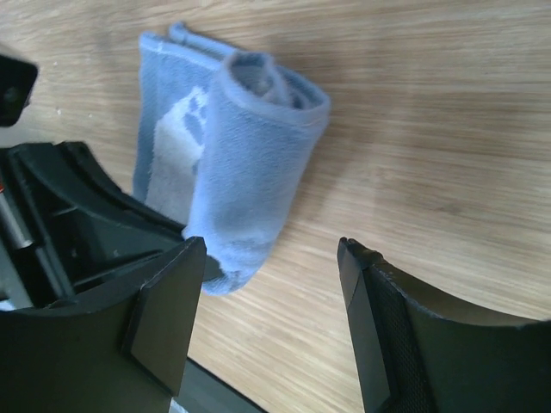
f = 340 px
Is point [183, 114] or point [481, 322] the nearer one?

point [481, 322]

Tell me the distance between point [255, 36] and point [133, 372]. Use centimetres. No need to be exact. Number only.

16

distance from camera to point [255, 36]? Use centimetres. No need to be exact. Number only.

17

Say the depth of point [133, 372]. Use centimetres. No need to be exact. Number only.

8

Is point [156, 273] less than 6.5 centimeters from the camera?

no

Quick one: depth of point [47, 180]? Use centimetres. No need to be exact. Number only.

17

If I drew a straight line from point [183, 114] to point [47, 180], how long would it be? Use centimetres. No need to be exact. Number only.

9

